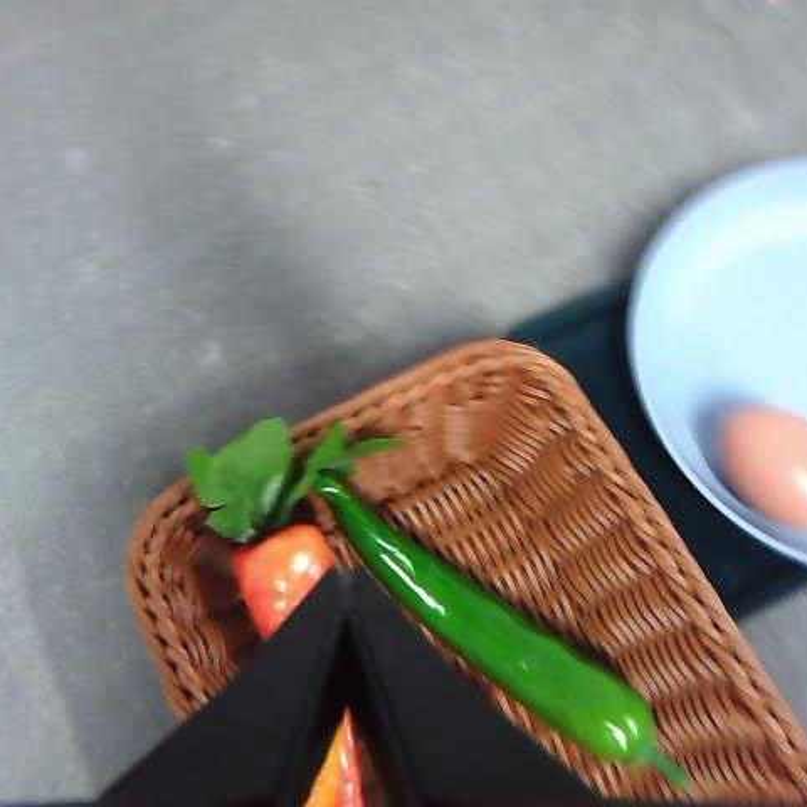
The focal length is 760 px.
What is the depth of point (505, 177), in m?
0.42
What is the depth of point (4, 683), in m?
0.34
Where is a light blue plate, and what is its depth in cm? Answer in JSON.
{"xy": [750, 310], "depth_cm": 38.7}
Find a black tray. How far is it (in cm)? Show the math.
Location: (582, 332)
Endpoints: (565, 306), (763, 605)
Apparent size = √((763 - 565)² + (605 - 306)²) = 359 px
Real size ≈ 16.6 cm
Depth = focal length · real size / apparent size = 760 · 16.6 / 359 = 35.1 cm
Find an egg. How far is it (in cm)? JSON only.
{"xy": [784, 466], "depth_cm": 32.7}
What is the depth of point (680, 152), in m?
0.42
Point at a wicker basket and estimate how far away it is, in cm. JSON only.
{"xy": [508, 478], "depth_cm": 35.3}
